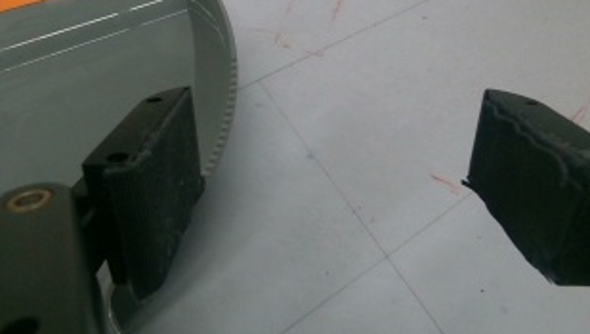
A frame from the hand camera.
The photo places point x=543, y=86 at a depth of 8 inches.
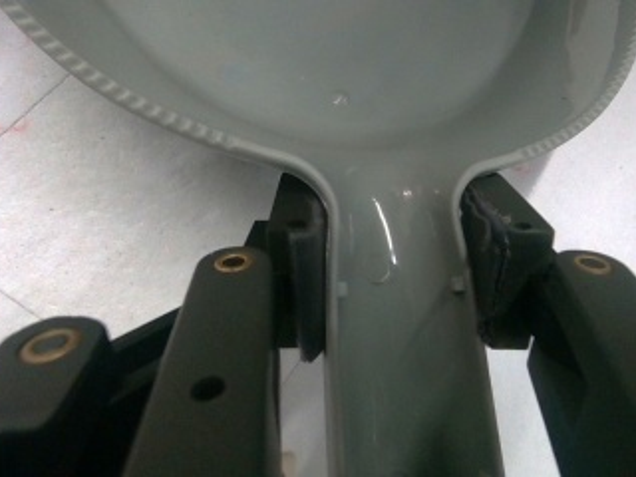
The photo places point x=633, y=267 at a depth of 5 inches.
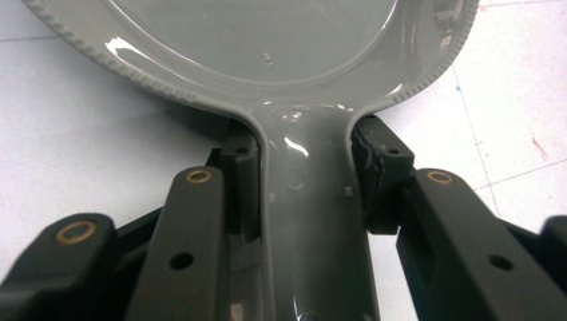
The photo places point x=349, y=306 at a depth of 3 inches.
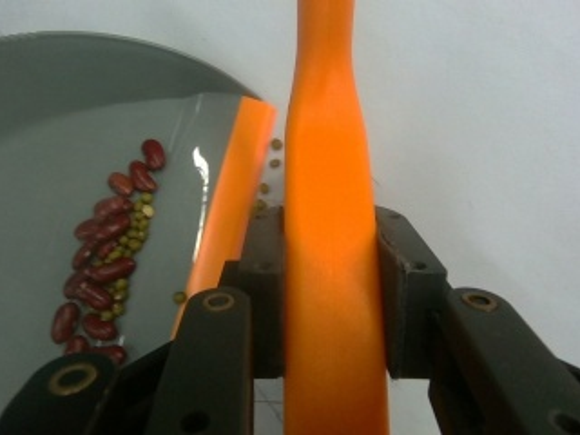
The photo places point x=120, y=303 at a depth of 6 inches.
